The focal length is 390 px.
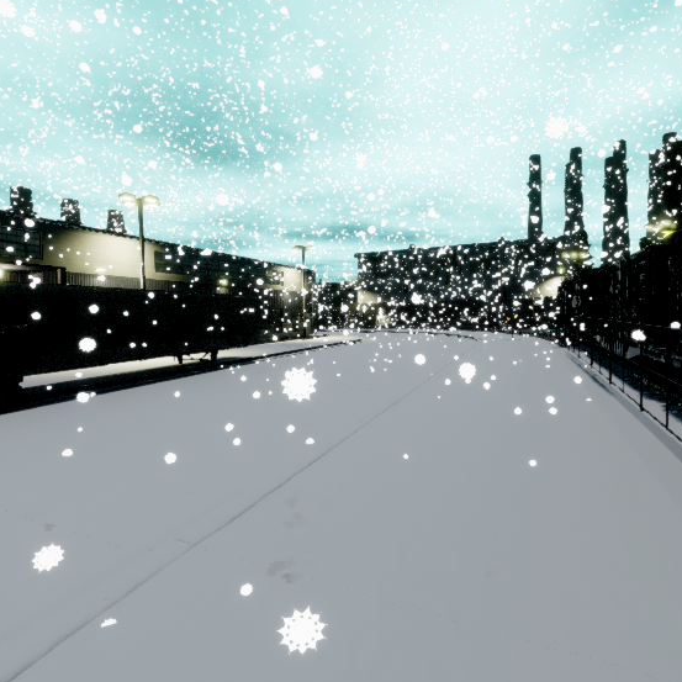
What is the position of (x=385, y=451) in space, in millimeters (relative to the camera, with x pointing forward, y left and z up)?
(7130, -810, -1973)

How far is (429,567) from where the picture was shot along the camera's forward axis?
3892mm

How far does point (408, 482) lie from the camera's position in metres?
5.82

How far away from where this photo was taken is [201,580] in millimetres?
3850

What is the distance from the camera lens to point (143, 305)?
16291 millimetres

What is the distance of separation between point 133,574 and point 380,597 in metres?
2.35

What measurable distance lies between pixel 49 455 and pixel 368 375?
11788 millimetres

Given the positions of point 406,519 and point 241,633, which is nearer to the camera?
point 241,633

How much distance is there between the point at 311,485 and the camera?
5.84 m

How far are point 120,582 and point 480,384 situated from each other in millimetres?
11867

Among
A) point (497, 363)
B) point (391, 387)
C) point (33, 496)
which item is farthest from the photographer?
point (497, 363)

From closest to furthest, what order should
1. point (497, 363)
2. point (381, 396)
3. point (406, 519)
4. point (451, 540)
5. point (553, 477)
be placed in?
point (451, 540), point (406, 519), point (553, 477), point (381, 396), point (497, 363)

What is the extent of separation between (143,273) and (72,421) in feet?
51.7

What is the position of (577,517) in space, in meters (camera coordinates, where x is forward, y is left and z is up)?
(4.72, -2.84, -2.10)

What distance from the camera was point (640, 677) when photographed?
2.68 meters

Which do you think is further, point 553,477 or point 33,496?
point 33,496

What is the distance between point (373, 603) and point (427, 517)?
5.13 ft

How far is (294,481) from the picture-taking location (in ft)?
19.7

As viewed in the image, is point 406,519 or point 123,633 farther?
point 406,519

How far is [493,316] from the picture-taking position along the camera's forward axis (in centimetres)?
5853

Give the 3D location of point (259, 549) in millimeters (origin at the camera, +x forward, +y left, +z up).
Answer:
(4293, 848, -2190)

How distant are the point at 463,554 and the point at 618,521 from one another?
2.06 meters

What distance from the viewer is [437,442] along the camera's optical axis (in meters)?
7.60
